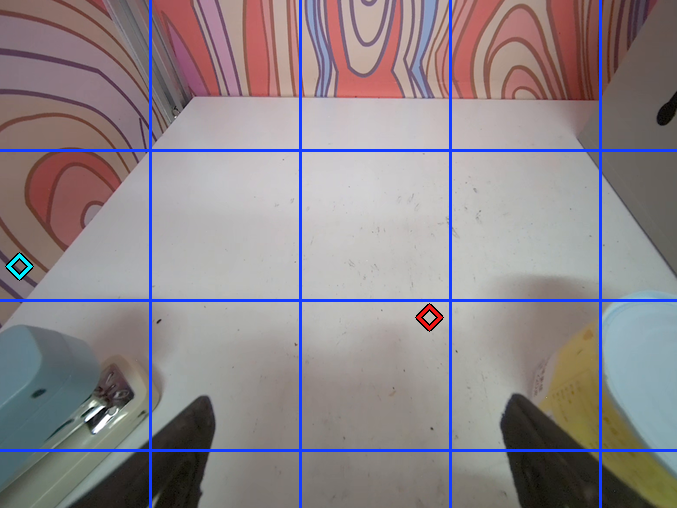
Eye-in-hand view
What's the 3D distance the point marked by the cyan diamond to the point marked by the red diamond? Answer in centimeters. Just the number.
35.3
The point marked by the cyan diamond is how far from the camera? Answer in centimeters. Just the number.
27.7
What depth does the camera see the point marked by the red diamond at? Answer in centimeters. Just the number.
18.6
